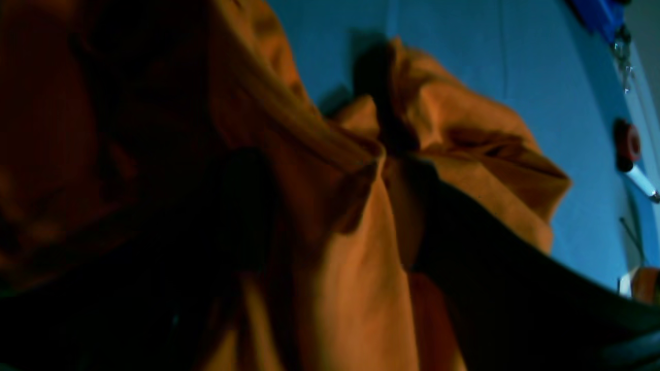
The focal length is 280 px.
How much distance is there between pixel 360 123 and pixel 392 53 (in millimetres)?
56

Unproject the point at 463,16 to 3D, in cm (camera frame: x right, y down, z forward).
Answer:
(10.7, -13.7, 22.6)

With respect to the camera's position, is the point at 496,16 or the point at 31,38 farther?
the point at 496,16

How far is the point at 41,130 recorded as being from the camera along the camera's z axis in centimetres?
9.7

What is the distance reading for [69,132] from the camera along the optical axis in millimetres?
102

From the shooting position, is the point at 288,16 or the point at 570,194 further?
the point at 570,194

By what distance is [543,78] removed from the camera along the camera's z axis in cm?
27.4

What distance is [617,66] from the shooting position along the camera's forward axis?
1.199 ft

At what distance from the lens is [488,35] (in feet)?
0.783

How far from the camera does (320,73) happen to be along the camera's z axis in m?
0.169

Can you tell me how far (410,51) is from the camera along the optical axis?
0.182m

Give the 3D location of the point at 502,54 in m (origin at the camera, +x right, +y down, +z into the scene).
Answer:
(0.151, -0.115, 0.246)

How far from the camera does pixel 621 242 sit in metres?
0.340

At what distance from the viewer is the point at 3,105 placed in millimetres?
99

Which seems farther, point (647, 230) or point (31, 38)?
point (647, 230)

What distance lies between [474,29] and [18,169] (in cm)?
29.2

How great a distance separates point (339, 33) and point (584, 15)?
0.346 metres

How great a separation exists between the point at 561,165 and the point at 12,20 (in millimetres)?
394

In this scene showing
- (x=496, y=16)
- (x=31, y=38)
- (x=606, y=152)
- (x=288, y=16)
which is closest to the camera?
(x=31, y=38)

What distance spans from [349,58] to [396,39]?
3.7cm

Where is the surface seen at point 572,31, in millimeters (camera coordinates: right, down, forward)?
(263, -168, 303)

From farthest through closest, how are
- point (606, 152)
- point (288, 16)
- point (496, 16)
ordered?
point (606, 152)
point (496, 16)
point (288, 16)

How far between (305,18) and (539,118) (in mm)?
238
